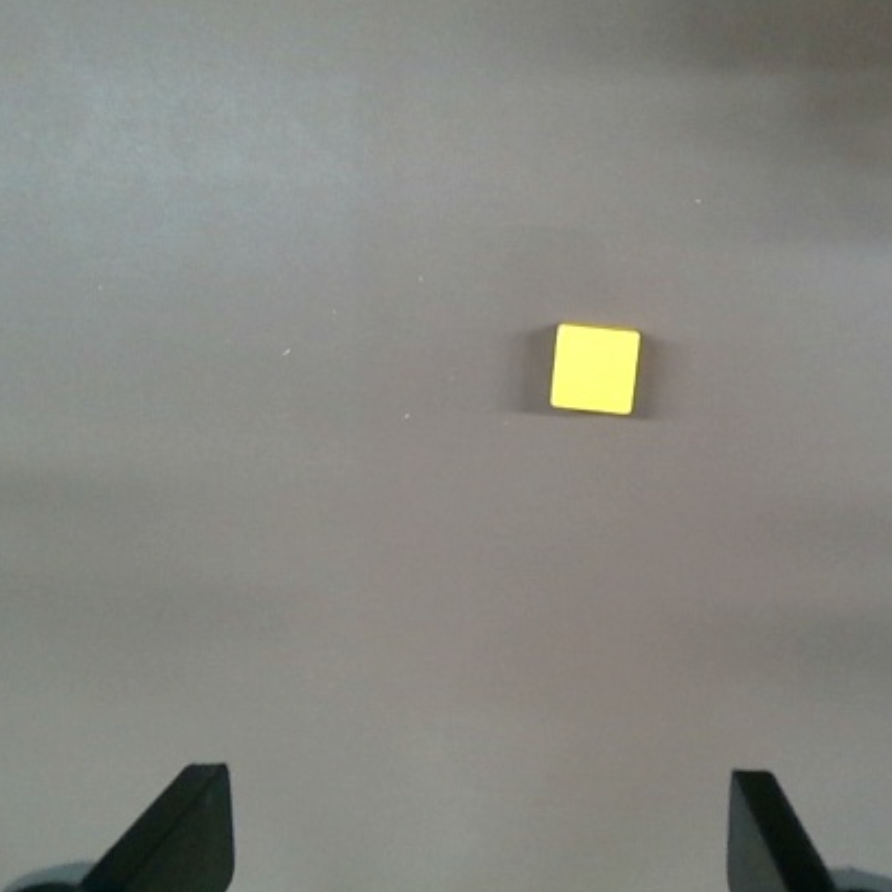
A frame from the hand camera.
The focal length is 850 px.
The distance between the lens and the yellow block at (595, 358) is 50.7 cm.
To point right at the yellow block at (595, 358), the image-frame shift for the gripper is up.
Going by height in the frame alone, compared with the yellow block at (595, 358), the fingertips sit lower.
